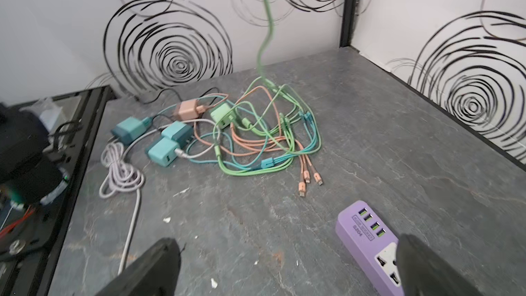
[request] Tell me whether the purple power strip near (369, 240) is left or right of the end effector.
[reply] Right
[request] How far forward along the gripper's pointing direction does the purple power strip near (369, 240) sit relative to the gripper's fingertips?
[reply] ~12.9 cm
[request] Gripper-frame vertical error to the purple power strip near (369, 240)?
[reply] Down 17.4 cm
